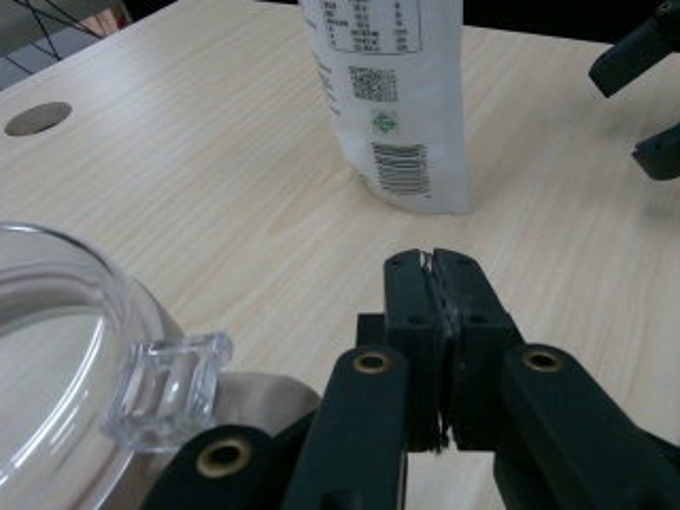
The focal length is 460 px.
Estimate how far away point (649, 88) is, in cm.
31.1
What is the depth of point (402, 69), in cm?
18.5
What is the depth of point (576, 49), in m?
0.35
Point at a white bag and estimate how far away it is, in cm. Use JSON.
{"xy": [385, 41], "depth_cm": 17.8}
